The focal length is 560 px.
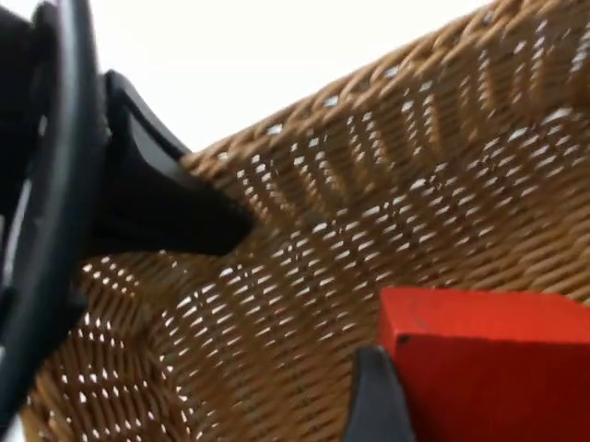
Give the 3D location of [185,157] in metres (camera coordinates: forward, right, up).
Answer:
(0.206, -0.040, 0.029)

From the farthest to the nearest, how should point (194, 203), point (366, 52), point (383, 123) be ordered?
point (366, 52)
point (383, 123)
point (194, 203)

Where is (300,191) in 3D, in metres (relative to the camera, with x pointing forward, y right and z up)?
(0.242, 0.003, 0.020)

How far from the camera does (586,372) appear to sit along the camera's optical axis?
4.27 inches

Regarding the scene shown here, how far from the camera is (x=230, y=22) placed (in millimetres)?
423

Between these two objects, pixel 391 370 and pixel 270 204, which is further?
pixel 270 204

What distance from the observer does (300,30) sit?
1.338 ft

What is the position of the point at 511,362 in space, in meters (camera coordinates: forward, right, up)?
(0.109, 0.042, -0.024)

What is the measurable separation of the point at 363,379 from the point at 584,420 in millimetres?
45

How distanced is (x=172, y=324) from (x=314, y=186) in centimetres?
9.6

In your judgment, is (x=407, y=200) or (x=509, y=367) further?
(x=407, y=200)

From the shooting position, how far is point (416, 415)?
0.11 meters

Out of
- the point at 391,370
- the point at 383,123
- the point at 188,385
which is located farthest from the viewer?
the point at 188,385

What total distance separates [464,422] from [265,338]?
0.16 metres

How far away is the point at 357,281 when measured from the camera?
0.26 metres

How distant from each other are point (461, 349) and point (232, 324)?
16.9 cm

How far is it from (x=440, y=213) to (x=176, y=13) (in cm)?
28.6

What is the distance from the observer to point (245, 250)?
266 millimetres

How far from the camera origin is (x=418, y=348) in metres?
0.11

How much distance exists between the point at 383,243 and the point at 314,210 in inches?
1.40

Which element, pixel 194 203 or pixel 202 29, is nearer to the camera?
pixel 194 203

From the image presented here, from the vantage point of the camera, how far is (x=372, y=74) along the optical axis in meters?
0.21

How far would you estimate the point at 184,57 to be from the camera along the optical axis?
42.4 centimetres
